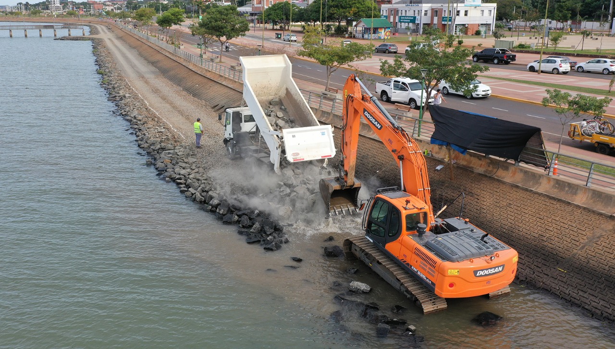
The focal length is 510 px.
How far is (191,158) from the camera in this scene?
25.8 metres

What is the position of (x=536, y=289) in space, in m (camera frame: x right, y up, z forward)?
(6.40, -3.22, 14.21)

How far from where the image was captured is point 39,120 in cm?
3594

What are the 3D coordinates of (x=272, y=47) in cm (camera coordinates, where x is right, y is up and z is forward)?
(-485, 1772, 7094)

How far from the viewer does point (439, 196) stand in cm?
1878

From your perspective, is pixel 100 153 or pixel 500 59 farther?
pixel 500 59

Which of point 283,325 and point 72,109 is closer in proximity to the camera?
point 283,325

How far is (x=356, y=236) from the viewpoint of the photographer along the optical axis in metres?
15.5

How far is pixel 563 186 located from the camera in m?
15.4

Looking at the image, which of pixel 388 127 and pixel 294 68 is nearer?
pixel 388 127

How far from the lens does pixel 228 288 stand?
1443 centimetres

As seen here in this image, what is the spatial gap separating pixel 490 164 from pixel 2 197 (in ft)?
64.3

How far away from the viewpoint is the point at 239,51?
68.6 m

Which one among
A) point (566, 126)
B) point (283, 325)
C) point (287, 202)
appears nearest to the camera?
point (283, 325)

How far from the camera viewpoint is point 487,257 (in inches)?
473

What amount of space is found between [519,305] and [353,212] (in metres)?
6.23

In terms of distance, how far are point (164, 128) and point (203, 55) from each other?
104 feet

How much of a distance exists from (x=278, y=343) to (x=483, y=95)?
26.0 m

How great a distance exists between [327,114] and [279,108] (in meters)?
4.47

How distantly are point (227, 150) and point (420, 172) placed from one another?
12482mm

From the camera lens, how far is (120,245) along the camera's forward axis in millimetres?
17156

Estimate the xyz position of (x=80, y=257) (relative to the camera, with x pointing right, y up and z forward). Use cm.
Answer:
(-729, -267, 1636)

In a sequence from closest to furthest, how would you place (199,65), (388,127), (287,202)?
(388,127) < (287,202) < (199,65)
